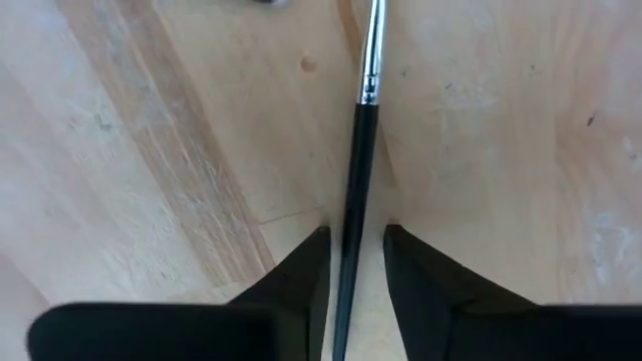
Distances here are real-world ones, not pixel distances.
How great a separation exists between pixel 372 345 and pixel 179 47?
0.125 m

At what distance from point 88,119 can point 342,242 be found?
8.3 centimetres

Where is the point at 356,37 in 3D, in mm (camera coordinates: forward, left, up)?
(84, -9, 37)

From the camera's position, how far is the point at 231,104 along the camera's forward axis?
9.0cm

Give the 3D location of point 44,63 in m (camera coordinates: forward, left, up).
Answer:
(0.084, 0.073, 0.031)

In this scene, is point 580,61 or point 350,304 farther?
point 350,304

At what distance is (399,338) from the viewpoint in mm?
129

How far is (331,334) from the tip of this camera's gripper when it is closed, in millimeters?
40

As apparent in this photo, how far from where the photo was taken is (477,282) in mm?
66

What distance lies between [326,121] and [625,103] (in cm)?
8.3

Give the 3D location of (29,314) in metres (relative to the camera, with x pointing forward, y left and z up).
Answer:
(0.121, 0.110, -0.050)

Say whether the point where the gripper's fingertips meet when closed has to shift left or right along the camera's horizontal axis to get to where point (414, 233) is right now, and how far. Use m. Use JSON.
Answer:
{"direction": "right", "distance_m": 0.020}

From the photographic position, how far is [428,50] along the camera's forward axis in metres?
0.083

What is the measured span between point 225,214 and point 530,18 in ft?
0.331

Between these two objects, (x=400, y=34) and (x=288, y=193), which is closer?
(x=400, y=34)

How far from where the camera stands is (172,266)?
113mm

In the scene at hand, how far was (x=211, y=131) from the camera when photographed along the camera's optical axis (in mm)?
93

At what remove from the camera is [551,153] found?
0.313 ft

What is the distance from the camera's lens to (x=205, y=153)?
9.6 cm

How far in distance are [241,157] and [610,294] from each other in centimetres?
14.3

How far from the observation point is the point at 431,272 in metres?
0.071

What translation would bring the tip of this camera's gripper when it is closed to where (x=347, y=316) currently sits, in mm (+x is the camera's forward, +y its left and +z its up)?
(3, 2, -28)

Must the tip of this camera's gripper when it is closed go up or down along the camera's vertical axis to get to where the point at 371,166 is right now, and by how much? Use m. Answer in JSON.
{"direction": "up", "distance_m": 0.023}

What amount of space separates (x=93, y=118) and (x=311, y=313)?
8.1 cm
